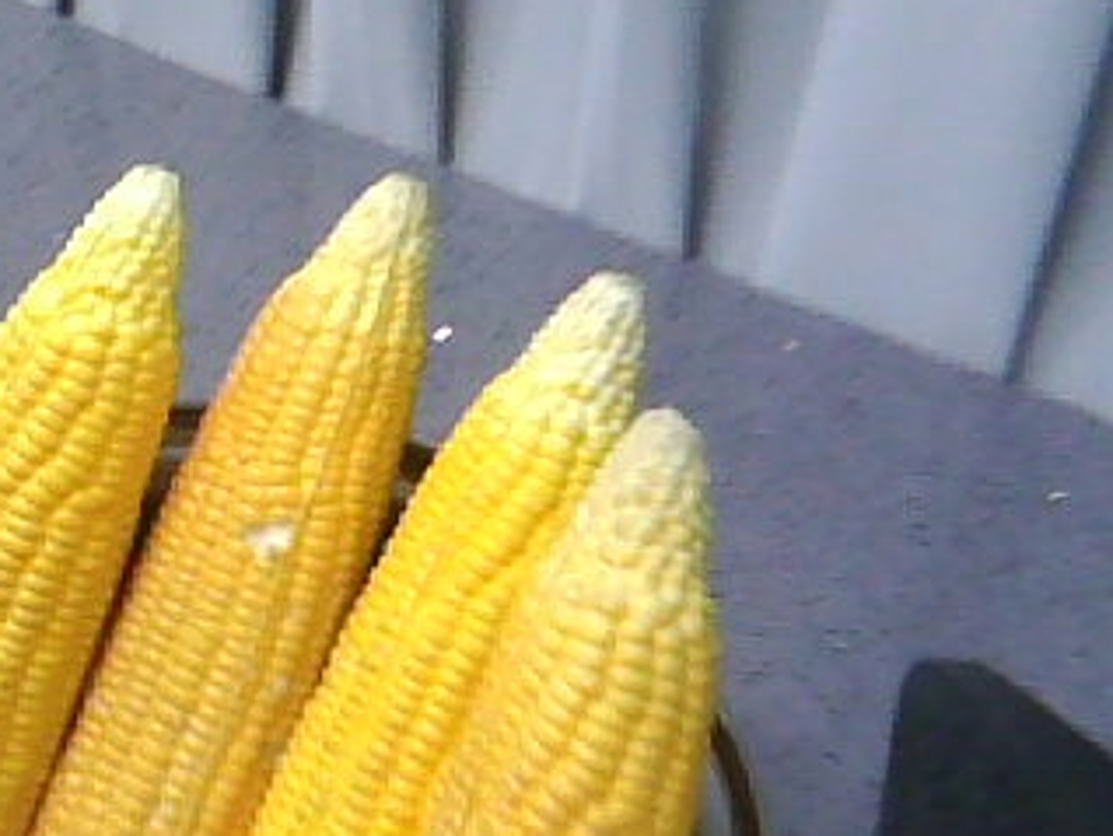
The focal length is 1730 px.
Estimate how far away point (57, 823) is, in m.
0.373
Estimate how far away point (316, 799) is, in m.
0.350
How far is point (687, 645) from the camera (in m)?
0.308
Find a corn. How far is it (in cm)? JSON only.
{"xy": [278, 508], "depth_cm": 36.4}
